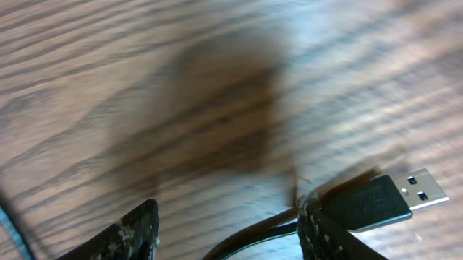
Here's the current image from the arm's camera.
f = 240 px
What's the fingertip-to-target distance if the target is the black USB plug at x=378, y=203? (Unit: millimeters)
Approximately 61 mm

